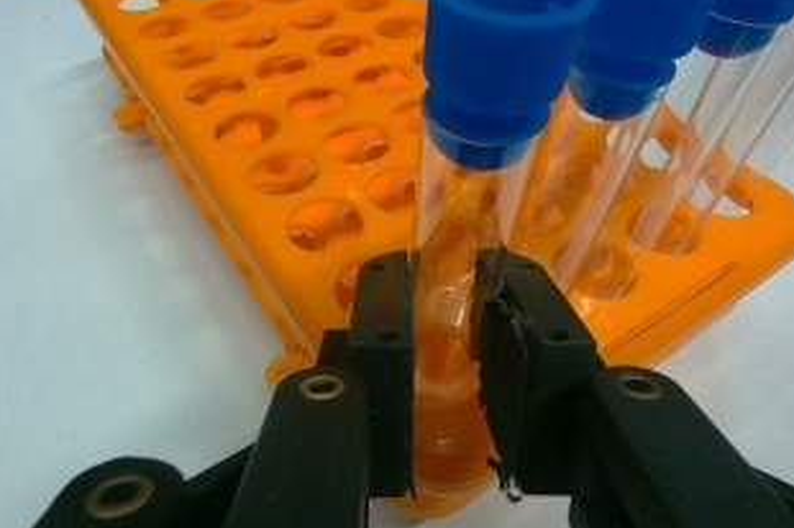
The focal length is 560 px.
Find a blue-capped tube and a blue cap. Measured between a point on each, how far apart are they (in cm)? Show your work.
Blue-capped tube: pixel (649, 16), depth: about 5.2 cm
Blue cap: pixel (505, 19), depth: about 4.7 cm
Difference in the image plane: about 1.5 cm
Depth difference = 5.2 - 4.7 = 0.5 cm
Total distance = sqrt(difference in the image plane^2 + depth difference^2) = sqrt(1.5^2 + 0.5^2) = 1.6 cm
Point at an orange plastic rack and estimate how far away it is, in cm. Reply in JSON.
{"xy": [265, 62], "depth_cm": 17.9}
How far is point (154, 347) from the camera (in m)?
0.169
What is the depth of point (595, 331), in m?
0.110
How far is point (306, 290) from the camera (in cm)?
12.2
